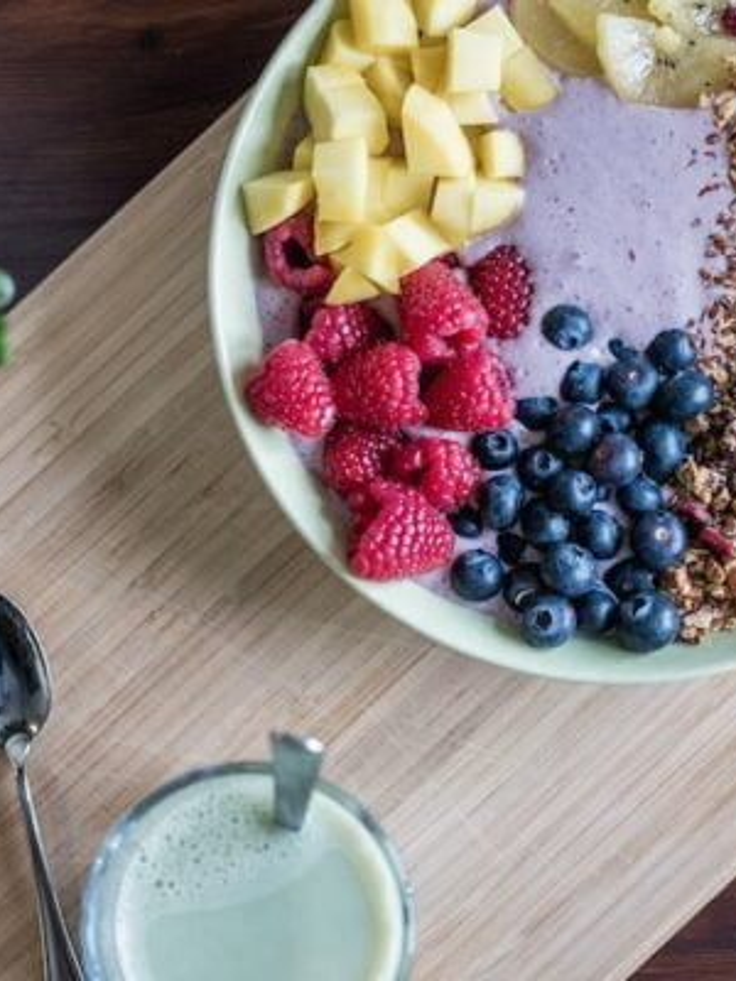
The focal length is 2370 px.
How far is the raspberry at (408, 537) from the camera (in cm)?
59.5
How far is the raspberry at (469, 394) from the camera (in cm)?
59.8
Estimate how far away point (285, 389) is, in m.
0.597
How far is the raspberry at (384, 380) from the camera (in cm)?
59.6
